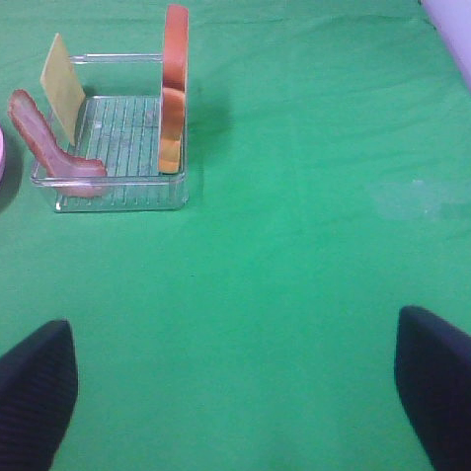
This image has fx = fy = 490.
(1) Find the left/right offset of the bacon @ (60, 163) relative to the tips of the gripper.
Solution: Left: 5.7 in.
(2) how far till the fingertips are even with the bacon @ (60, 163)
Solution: 13.4 in.
